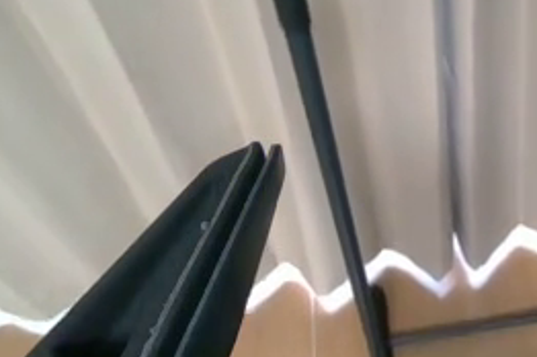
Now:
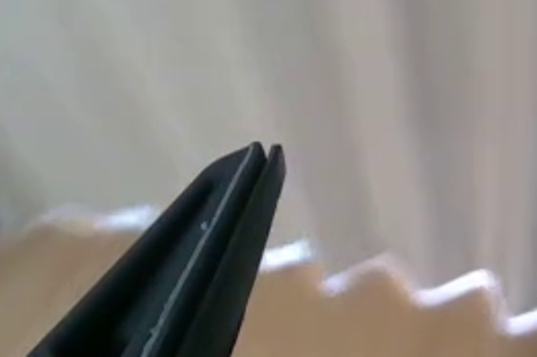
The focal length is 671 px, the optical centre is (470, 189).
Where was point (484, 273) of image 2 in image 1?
[286, 262]
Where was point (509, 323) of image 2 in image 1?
[322, 302]
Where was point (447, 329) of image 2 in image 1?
[266, 324]
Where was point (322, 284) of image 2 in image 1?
hidden
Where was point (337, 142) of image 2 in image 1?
[96, 180]
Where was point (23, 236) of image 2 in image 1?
out of view
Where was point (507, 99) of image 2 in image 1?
[254, 97]
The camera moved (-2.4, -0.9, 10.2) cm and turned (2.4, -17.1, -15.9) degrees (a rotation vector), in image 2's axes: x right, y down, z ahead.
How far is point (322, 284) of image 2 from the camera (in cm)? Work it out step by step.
Match in image 1: hidden, so can't triangulate
Estimated depth ~ 129.8 cm
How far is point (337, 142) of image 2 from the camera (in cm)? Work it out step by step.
Match in image 1: (96, 180)
Lens distortion: small
With the camera's turn undone = (96, 180) rotated by (-2.4, 17.1, 15.9) degrees = (336, 142)
Shift in x = 336 - 337 = -1 px, too small to triangulate
Estimated depth ~ 104.8 cm
